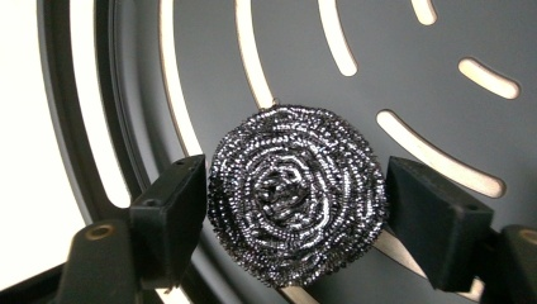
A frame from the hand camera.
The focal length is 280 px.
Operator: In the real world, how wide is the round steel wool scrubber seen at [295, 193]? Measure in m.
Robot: 0.05 m.
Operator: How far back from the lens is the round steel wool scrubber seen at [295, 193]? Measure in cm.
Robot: 7 cm.
